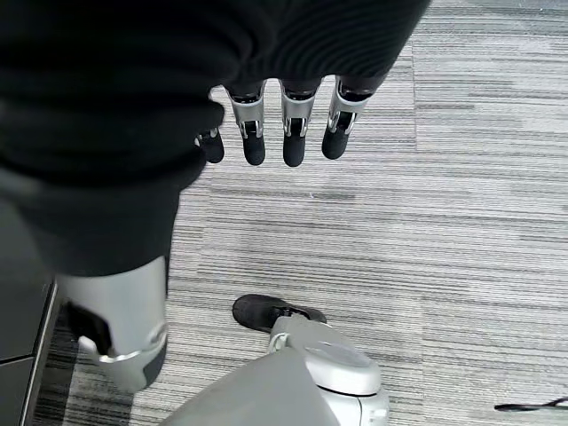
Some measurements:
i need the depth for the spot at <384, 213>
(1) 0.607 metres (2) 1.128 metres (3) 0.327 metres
1
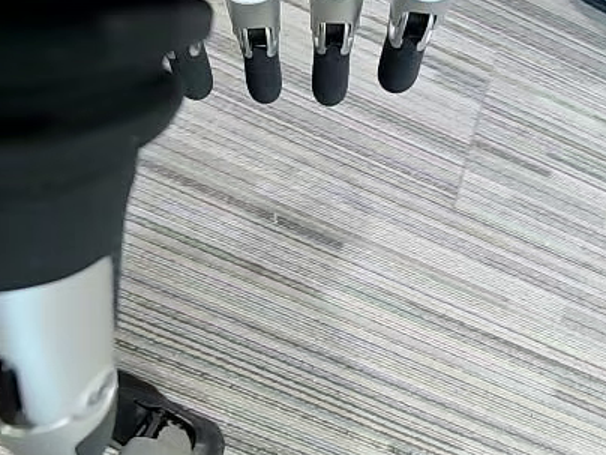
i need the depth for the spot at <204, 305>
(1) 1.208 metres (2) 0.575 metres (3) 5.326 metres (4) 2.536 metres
2
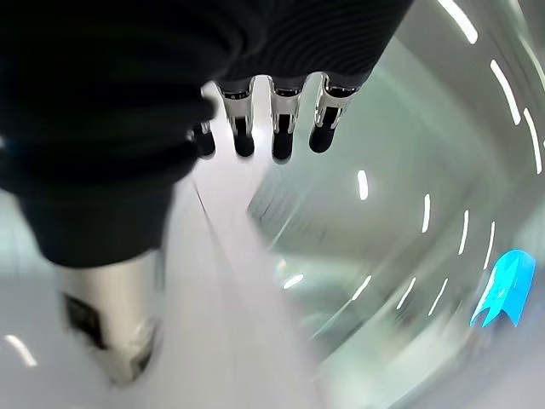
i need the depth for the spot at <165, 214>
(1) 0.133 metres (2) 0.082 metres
2
